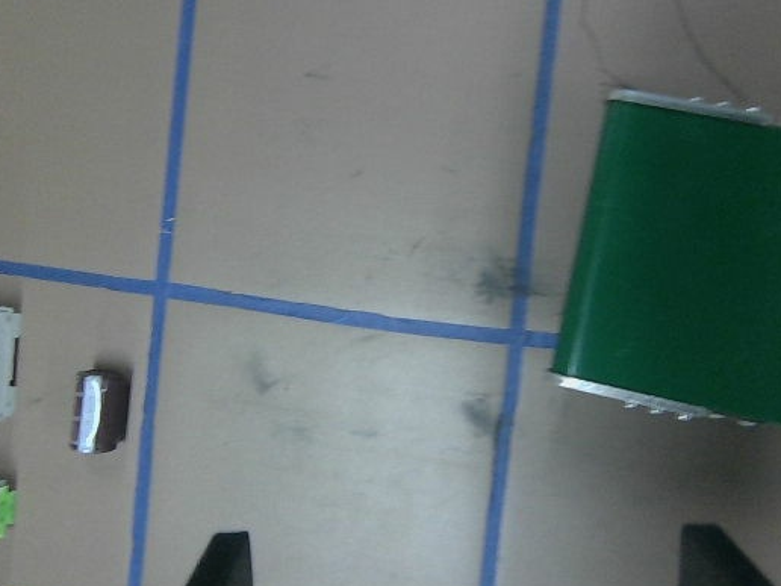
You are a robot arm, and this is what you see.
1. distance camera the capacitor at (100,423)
approximately 46.4 cm
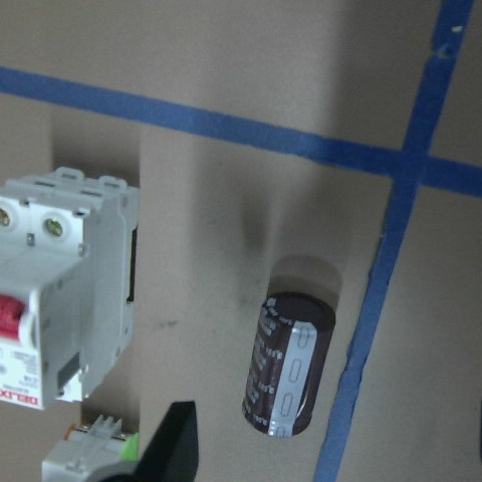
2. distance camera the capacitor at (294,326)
approximately 17.1 cm
